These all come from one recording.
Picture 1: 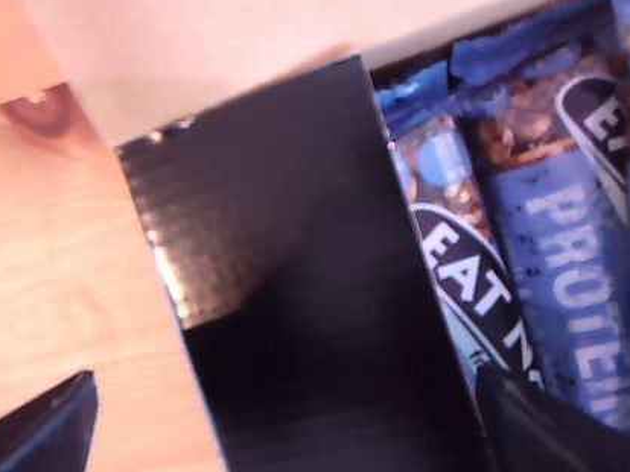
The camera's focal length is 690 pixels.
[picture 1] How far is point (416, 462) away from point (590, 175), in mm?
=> 67 mm.
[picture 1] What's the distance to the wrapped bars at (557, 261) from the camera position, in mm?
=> 146 mm.
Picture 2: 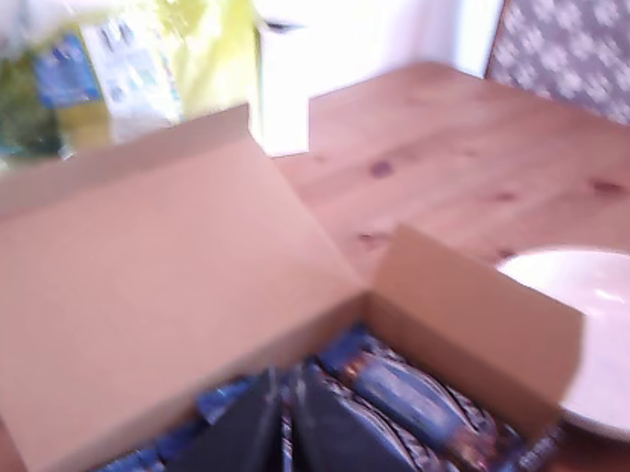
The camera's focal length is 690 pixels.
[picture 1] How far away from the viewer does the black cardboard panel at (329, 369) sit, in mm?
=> 131 mm.
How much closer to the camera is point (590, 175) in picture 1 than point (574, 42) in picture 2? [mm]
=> 778 mm.
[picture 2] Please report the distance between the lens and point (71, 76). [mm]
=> 598 mm.
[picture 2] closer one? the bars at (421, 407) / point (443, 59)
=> The bars at (421, 407).
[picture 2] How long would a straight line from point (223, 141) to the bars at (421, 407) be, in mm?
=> 219 mm.
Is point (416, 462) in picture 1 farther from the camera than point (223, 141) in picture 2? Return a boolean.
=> False
